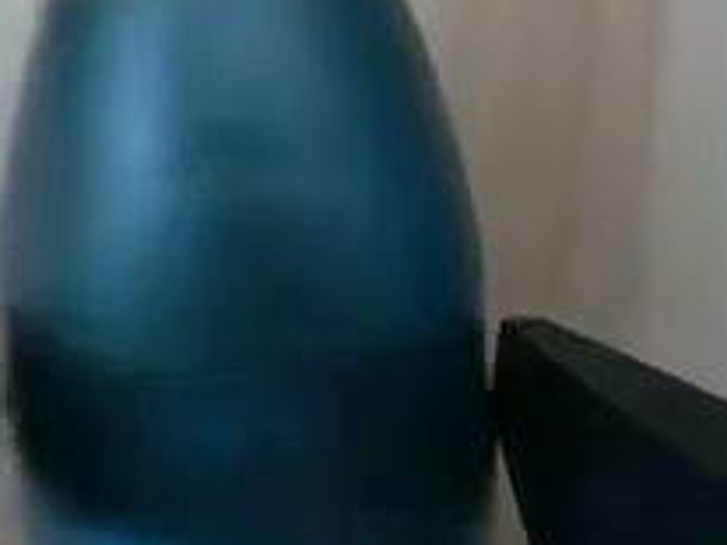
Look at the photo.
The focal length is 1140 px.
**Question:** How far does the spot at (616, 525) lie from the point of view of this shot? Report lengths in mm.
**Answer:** 93 mm

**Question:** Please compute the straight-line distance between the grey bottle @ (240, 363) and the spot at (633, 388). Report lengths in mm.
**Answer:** 31 mm

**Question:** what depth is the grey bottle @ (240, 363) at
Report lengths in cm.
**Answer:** 8.9 cm

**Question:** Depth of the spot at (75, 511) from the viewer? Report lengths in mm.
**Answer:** 94 mm

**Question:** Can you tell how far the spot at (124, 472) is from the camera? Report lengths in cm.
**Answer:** 9.1 cm

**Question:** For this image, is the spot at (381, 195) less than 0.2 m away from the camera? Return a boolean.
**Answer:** true

